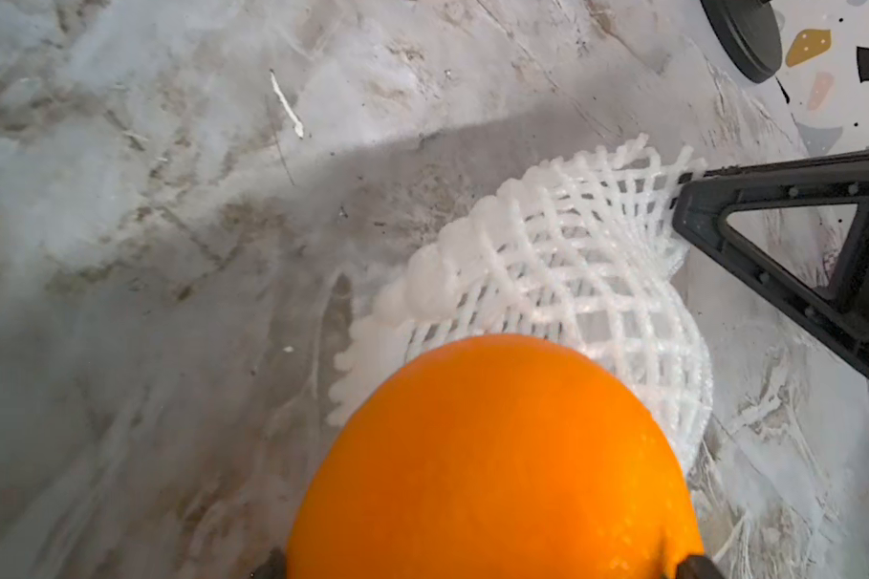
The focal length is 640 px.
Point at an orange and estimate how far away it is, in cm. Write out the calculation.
Location: (493, 531)
Endpoints: (288, 557), (684, 557)
Size in pixels = 684 - 288 = 396 px
Real size ≈ 5.3 cm
Depth = focal length · real size / size in pixels = 640 · 5.3 / 396 = 8.6 cm
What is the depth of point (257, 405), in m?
0.145
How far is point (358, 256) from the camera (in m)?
0.178
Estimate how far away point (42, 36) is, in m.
0.136
